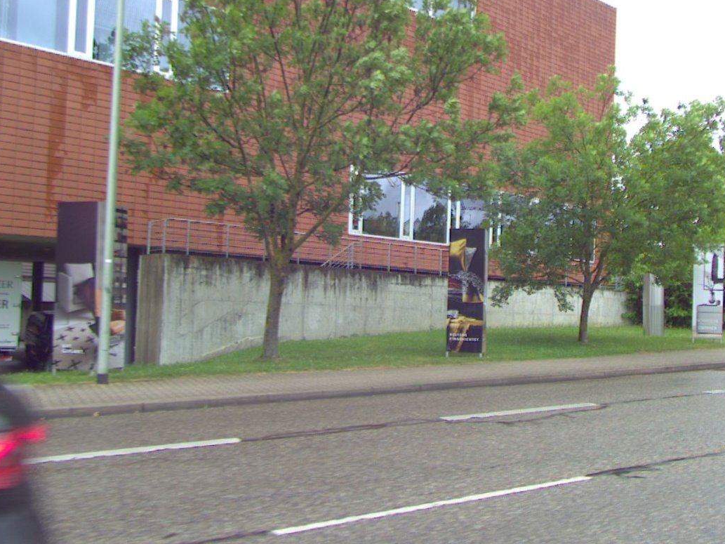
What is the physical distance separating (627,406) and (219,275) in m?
13.4

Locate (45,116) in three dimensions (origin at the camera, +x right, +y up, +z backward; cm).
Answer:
(-890, 421, -1941)

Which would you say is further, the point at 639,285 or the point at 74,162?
the point at 639,285

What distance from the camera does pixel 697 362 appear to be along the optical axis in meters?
17.1

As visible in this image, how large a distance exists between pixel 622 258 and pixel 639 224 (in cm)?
170

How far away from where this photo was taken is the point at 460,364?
14.8 metres

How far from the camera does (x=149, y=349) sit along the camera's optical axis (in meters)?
2.08

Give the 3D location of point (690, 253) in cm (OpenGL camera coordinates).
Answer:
(894, 49, -1896)

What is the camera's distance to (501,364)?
49.2ft

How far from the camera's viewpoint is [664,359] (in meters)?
16.6

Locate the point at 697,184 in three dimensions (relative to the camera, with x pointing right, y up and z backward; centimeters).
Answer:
(989, 248, -2051)

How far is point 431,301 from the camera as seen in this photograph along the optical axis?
25.7m

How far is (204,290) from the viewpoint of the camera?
799 inches

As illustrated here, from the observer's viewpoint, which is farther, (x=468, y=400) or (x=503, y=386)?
(x=503, y=386)

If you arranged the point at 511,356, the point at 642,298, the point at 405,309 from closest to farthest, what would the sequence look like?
the point at 511,356 < the point at 405,309 < the point at 642,298

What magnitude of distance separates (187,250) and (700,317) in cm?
1761

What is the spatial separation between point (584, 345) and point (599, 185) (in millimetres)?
4440

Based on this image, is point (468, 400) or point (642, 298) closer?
point (468, 400)

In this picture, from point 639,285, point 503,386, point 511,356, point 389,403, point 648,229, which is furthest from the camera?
point 639,285

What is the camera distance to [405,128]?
1235 cm

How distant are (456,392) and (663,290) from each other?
23.5 meters

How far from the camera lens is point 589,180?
1799 centimetres

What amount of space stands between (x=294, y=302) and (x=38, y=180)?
8194 millimetres
